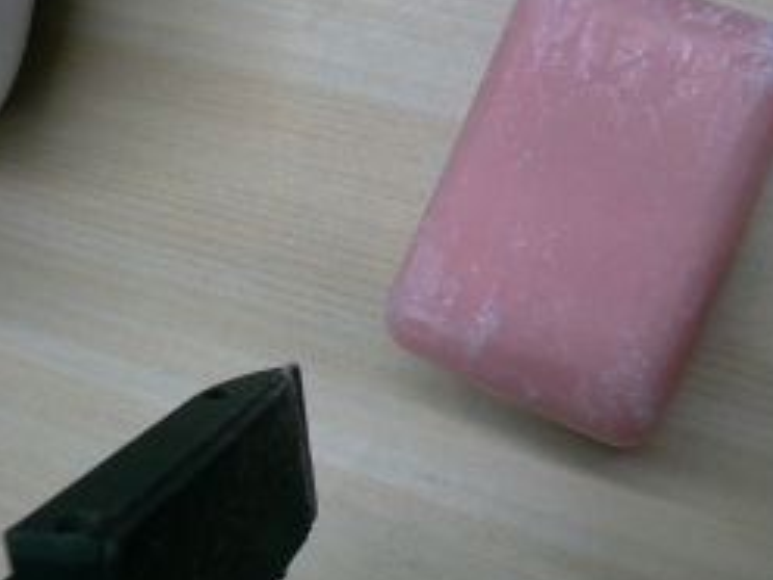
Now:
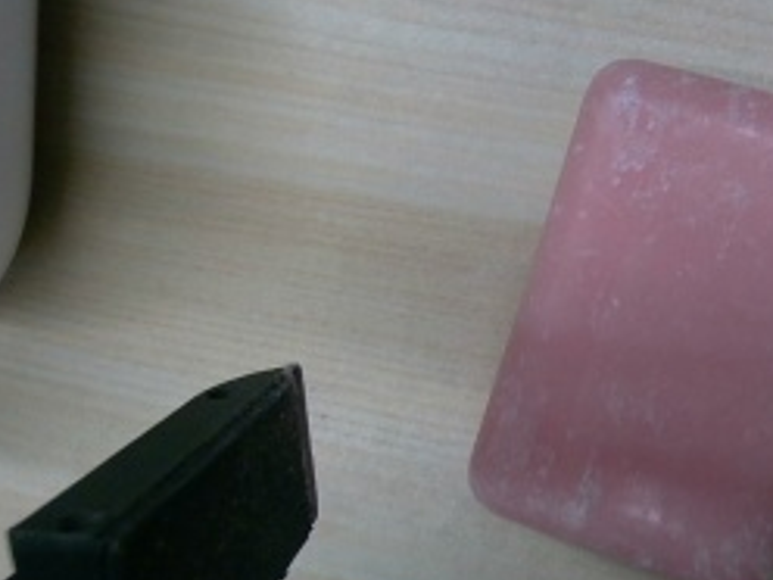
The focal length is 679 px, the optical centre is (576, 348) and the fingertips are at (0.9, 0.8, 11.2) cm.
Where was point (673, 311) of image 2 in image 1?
[576, 163]
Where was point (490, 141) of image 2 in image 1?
[449, 48]
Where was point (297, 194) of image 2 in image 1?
[272, 84]
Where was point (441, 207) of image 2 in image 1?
[399, 103]
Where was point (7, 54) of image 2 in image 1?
out of view
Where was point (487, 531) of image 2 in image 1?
[403, 401]
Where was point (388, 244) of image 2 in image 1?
[347, 133]
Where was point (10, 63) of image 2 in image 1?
out of view
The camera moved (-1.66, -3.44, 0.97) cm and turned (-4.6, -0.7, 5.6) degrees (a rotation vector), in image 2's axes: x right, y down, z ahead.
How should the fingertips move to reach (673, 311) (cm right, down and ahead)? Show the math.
In image 1: (576, 163)
Lens distortion: small
Corrected for the turn = (576, 163) rotated by (4.6, 0.7, -5.6) degrees = (563, 104)
Disparity in y = 104 - 311 = -207 px
Pixels from centre = 104 - 348 = -244 px
Depth = (focal length * move down - pixels from centre * move ahead) / disparity = (679 * (-3.44) - (-244) * 0.97) / (-207) = (-2335.76 - (-236.68)) / (-207) = -2099.08 / (-207) = 10.1 cm
Right of the camera = (x - centre x) * depth / focal length = (673 - 576) * 10.1 / 679 = 1.4 cm
Down from the camera = (y - centre y) * depth / focal length = (311 - 348) * 10.1 / 679 = -0.6 cm
Offset = (right, down, depth) - fingertips = (1.4, -0.6, 10.1) - (0.9, 0.8, 11.2) = (0.5, -1.4, -1.1) cm
Is that point where the fingertips would close? maybe
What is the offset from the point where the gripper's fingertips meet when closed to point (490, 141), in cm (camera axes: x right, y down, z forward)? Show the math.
In image 1: (449, 48)
Lens distortion: small
Corrected for the turn = (449, 48) rotated by (4.6, 0.7, -5.6) degrees = (420, -5)
Disparity in y = -5 - 141 = -146 px
Pixels from centre = -5 - 348 = -353 px
Depth = (focal length * move down - pixels from centre * move ahead) / disparity = (679 * (-3.44) - (-353) * 0.97) / (-146) = (-2335.76 - (-342.41)) / (-146) = -1993.35 / (-146) = 13.7 cm
Right of the camera = (x - centre x) * depth / focal length = (490 - 576) * 13.7 / 679 = -1.7 cm
Down from the camera = (y - centre y) * depth / focal length = (141 - 348) * 13.7 / 679 = -4.2 cm
Offset = (right, down, depth) - fingertips = (-1.7, -4.2, 13.7) - (0.9, 0.8, 11.2) = (-2.6, -5.0, 2.5) cm
Is that point where the fingertips would close? no
